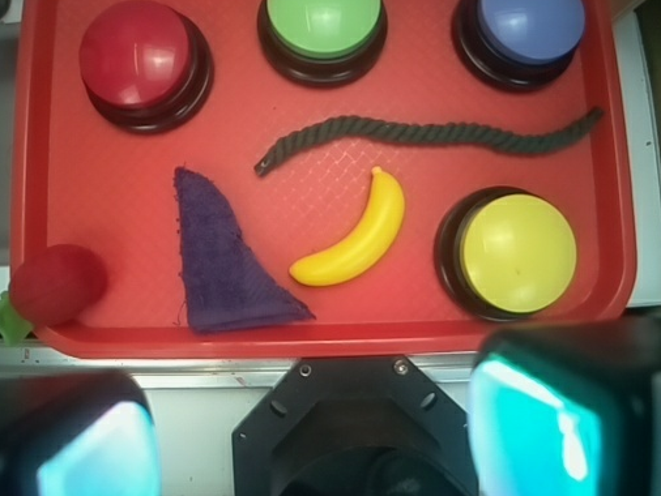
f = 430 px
Find the tray and give the pixel. Answer: (314, 338)
Let me know the depth of the green button at pixel (324, 4). Answer: 0.257 m
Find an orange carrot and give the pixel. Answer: Not in view
